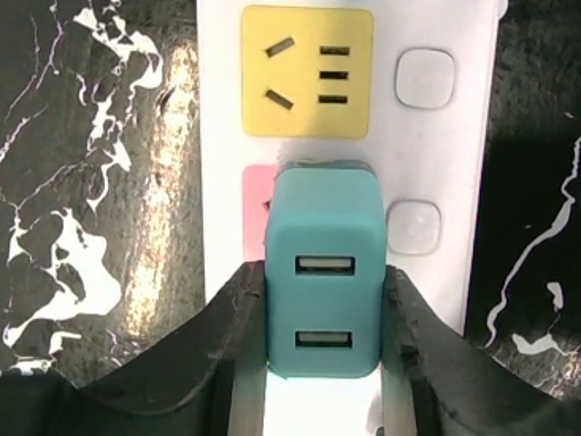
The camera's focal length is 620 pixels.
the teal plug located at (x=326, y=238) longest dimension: 4.9 cm
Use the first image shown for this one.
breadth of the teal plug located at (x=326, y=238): 2.5 cm
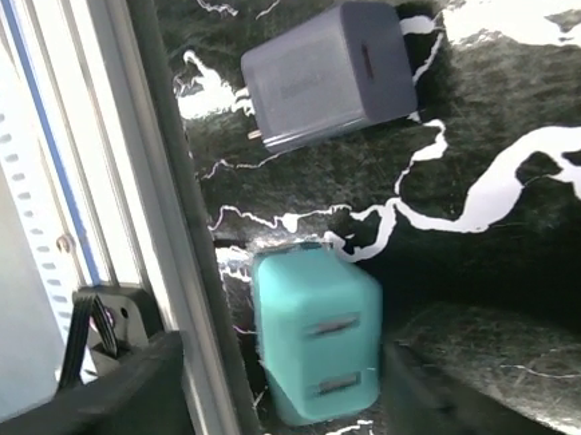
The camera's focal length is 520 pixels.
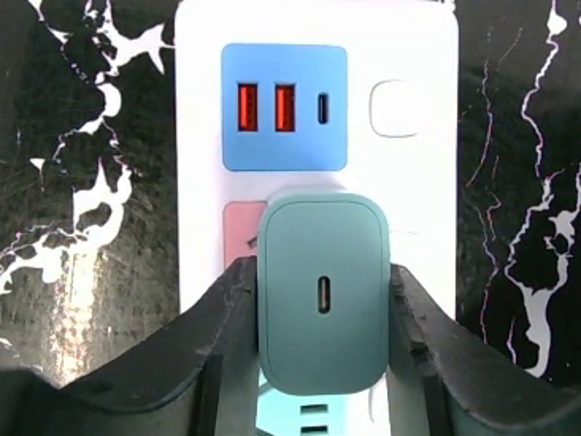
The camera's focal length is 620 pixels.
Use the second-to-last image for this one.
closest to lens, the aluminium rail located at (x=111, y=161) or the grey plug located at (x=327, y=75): the grey plug
